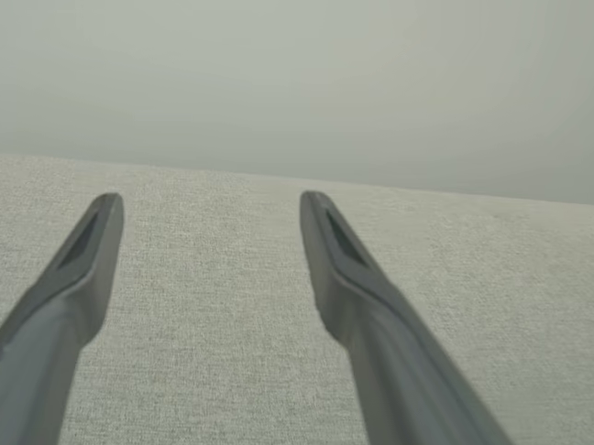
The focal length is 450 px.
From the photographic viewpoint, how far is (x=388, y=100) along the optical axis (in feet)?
2.257

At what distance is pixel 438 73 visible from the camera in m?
0.680

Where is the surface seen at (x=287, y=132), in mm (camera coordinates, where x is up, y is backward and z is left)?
(138, -684, 14)

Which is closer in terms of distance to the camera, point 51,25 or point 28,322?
point 28,322

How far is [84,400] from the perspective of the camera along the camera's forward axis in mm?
211

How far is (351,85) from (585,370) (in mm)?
451

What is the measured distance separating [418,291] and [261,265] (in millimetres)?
112

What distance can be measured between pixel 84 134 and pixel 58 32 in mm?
153

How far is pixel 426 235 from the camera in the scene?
420mm

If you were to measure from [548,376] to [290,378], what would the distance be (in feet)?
0.531

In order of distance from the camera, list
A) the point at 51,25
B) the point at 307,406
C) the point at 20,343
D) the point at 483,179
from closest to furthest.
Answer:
the point at 20,343 < the point at 307,406 < the point at 51,25 < the point at 483,179

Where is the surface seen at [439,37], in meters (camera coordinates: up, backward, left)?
(0.256, -0.646, -0.192)

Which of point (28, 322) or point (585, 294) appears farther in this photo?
point (585, 294)

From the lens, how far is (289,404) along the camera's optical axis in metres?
0.245

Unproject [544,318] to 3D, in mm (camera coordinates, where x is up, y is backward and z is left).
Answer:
(-65, -361, -168)

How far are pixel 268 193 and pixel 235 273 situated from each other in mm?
132

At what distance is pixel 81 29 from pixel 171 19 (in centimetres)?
12.3

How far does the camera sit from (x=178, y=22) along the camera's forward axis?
1.810 ft

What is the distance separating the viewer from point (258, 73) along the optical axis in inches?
24.37

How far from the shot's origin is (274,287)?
1.016 ft

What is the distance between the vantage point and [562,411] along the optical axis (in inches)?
11.56

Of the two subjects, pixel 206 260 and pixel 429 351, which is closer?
pixel 429 351

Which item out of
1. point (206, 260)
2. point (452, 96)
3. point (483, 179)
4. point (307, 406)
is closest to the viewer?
point (307, 406)
